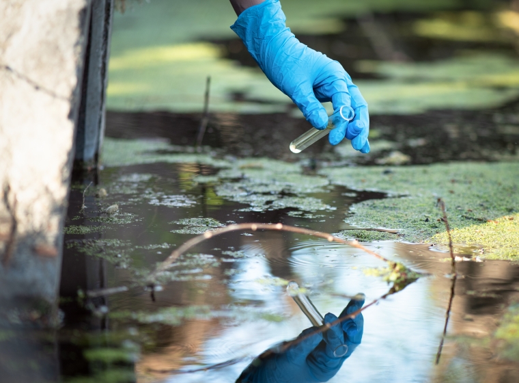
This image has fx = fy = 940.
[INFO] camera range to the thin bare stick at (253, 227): 99 centimeters
